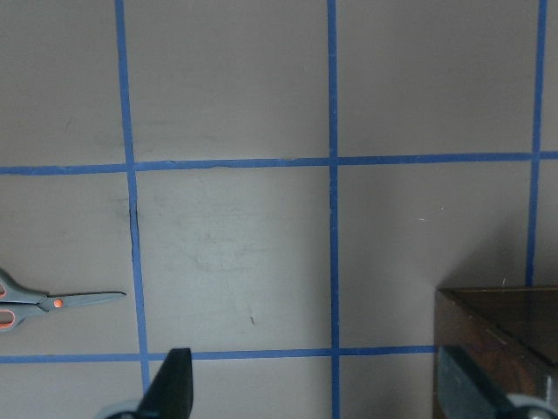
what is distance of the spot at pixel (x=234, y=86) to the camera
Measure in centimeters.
44.1cm
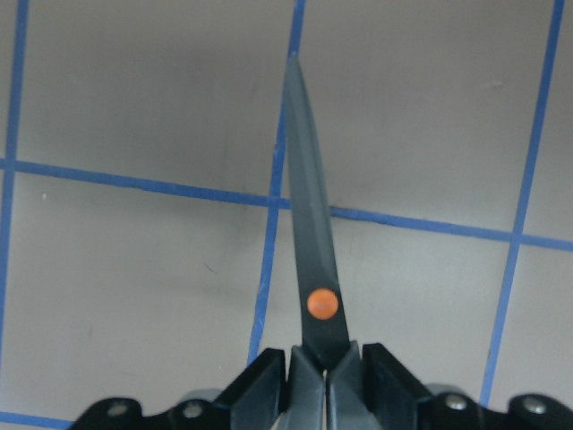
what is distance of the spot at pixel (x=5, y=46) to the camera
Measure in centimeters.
36.3cm
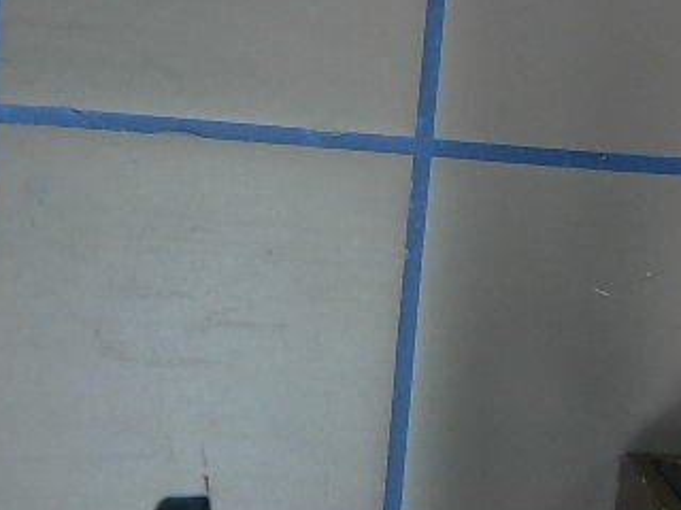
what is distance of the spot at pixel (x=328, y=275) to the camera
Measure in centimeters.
55.0cm
